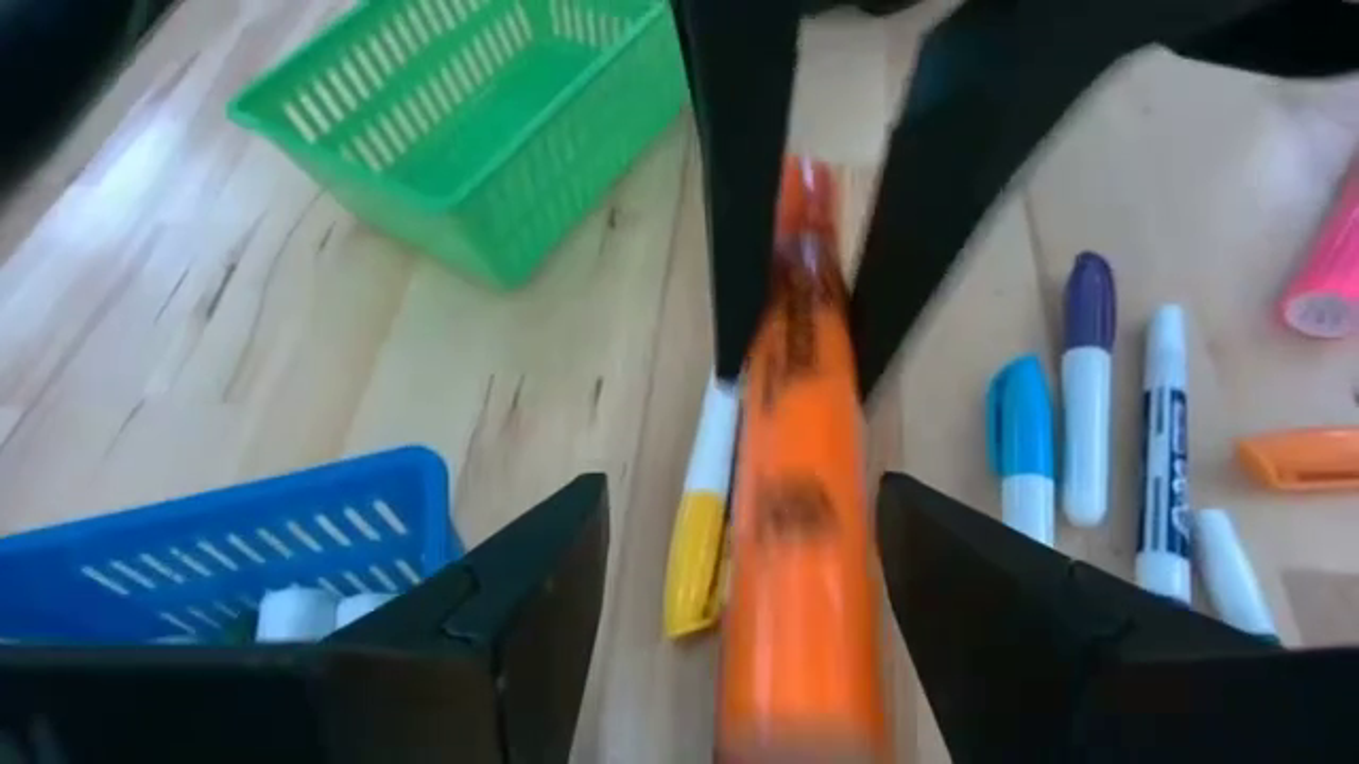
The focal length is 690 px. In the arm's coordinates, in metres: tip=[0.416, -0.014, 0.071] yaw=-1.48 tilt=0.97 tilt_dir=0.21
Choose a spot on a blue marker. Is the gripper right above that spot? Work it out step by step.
Blue marker: pixel (1016, 395)
Where the gripper would land: (747, 508)
Gap right in the image ≈ 0.071 m
Gap up in the image ≈ 0.060 m
Image right, in the arm's axes = (cos(yaw), sin(yaw)) = (cos(-1.48), sin(-1.48)) = (0.091, -0.996)
Image up, in the arm's axes = (-sin(yaw), cos(yaw)) = (0.996, 0.091)
Move = gap right × image right + gap up × image up = 0.071 × (0.091, -0.996) + 0.060 × (0.996, 0.091) = (0.066, -0.065) m
Target = tip + move = (0.416, -0.014) + (0.066, -0.065) = (0.482, -0.079) m
Distance to move = √(0.066² + (-0.065)²) = 0.093 m
Lined up (within 0.02 m)? 0.093 ≥ 0.02, so no
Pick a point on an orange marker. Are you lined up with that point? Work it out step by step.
Orange marker: pixel (799, 703)
Where the gripper would land: (747, 508)
Gap right in the image ≈ 0.006 m
Gap up in the image ≈ -0.033 m
Image right, in the arm's axes = (cos(yaw), sin(yaw)) = (cos(-1.48), sin(-1.48)) = (0.091, -0.996)
Image up, in the arm's axes = (-sin(yaw), cos(yaw)) = (0.996, 0.091)
Move = gap right × image right + gap up × image up = 0.006 × (0.091, -0.996) + (-0.033) × (0.996, 0.091) = (-0.032, -0.009) m
Target = tip + move = (0.416, -0.014) + (-0.032, -0.009) = (0.384, -0.023) m
Distance to move = √((-0.032)² + (-0.009)²) = 0.033 m
Lined up (within 0.02 m)? 0.033 ≥ 0.02, so no
